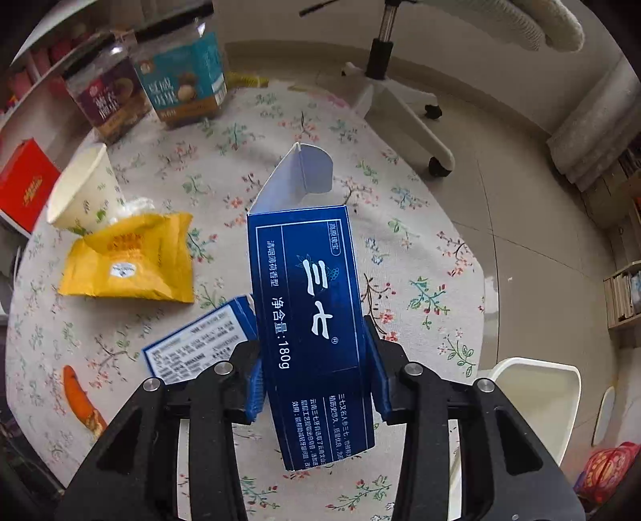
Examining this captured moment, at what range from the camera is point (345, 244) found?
0.09 meters

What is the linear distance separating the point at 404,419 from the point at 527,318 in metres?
0.66

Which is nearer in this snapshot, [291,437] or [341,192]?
[291,437]

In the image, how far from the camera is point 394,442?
14.5 cm

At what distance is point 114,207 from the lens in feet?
0.56

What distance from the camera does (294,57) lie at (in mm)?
812

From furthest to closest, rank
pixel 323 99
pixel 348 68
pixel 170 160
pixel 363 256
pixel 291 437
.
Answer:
pixel 348 68 > pixel 323 99 > pixel 170 160 > pixel 363 256 > pixel 291 437

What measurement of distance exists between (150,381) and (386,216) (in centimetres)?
20.6

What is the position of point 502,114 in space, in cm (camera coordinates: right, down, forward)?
(87.4, -71.0, 78.2)

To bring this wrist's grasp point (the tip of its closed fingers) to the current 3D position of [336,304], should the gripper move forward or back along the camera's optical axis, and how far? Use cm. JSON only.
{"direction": "back", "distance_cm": 3.9}

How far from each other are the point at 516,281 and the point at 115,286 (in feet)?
2.51

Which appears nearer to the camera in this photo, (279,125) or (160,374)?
(160,374)

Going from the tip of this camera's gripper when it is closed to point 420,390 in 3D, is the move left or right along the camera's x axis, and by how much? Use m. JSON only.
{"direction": "right", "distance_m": 0.030}

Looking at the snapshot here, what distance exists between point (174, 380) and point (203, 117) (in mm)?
282

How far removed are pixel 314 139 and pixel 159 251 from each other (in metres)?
0.19

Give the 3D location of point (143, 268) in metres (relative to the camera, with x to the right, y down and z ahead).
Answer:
(-0.140, 0.005, 0.159)

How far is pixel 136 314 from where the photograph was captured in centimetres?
16.7

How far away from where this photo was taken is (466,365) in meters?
0.17

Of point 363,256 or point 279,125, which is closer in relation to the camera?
point 363,256

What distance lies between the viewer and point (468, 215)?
0.55 m

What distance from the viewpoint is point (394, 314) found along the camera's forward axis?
0.18 metres

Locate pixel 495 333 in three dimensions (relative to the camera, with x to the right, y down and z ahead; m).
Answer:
(0.402, 0.164, 0.447)

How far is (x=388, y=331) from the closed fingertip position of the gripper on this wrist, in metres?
0.07

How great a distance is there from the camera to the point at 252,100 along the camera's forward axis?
261 mm

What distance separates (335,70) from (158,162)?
35.32 inches

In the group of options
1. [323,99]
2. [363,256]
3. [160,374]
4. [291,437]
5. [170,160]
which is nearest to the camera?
[291,437]

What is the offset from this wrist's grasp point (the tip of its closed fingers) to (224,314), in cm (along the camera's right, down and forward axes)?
(-6.6, -0.1, 2.7)
